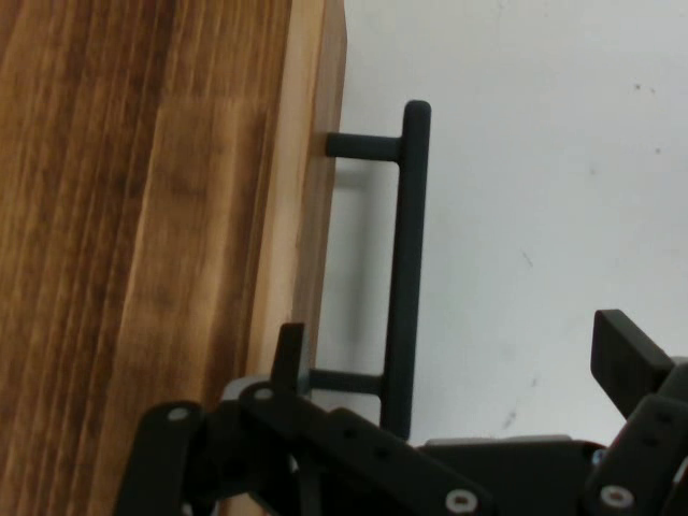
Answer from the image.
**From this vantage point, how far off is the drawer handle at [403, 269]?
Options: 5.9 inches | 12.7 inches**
12.7 inches

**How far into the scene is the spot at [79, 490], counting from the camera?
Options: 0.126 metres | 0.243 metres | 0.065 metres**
0.243 metres

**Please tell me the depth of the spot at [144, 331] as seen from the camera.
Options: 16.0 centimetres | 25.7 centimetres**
25.7 centimetres

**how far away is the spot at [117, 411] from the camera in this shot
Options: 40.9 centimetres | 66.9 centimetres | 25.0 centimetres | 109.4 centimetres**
25.0 centimetres

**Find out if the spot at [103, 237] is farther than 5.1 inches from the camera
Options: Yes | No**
Yes

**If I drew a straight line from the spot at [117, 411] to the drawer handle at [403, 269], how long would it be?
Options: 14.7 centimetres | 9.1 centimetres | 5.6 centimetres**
14.7 centimetres

